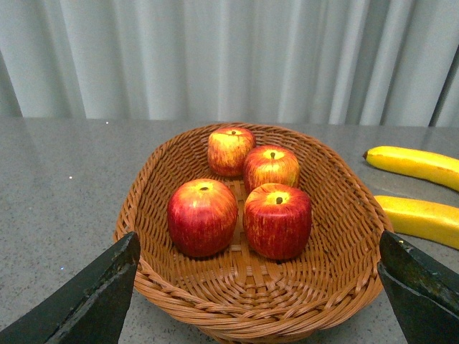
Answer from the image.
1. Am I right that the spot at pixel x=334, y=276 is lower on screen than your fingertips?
Yes.
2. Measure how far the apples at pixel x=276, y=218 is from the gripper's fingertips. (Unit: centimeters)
Around 14.8 centimeters.
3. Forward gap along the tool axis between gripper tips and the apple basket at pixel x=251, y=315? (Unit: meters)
Around 0.026 meters.
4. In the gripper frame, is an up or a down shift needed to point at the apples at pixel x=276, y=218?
Down.
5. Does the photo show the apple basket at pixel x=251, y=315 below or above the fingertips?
Below.
